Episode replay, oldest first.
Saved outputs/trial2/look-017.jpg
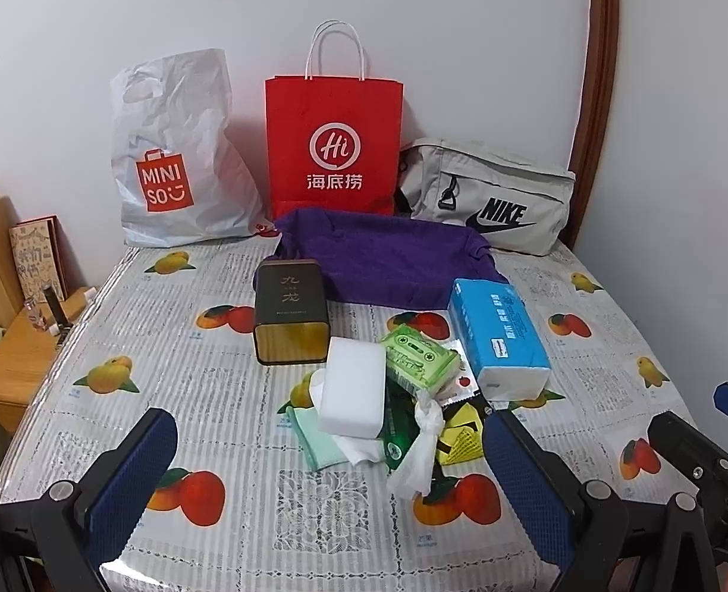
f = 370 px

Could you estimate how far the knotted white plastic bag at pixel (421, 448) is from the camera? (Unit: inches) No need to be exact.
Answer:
11 inches
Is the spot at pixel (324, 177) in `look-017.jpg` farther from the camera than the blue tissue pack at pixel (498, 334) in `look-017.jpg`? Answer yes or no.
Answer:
Yes
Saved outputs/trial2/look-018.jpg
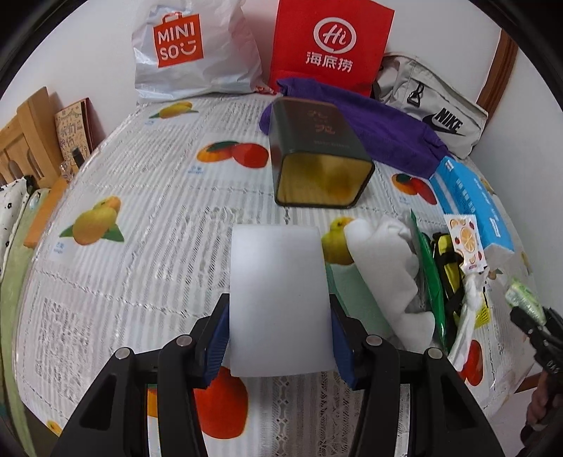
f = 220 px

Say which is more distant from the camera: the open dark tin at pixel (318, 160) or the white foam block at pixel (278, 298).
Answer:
The open dark tin
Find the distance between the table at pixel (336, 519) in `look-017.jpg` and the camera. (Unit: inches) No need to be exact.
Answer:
10 inches
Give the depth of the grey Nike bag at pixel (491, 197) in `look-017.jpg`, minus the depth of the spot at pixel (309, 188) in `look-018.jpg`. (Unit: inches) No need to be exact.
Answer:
17 inches
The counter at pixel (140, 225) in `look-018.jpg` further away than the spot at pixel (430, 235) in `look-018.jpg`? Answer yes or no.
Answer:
No
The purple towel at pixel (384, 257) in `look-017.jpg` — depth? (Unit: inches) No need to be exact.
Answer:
23 inches
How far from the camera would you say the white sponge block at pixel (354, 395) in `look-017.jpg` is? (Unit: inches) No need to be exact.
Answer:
11 inches
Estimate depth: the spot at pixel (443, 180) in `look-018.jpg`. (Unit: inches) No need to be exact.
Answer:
9 inches
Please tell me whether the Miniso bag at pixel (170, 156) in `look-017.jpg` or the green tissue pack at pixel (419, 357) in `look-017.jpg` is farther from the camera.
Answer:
The Miniso bag
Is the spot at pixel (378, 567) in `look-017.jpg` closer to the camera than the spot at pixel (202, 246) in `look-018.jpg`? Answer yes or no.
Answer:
No
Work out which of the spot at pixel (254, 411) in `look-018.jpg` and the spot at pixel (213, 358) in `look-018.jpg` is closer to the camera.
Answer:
The spot at pixel (213, 358) in `look-018.jpg`
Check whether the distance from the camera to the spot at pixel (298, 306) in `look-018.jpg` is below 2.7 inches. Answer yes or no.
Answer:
No
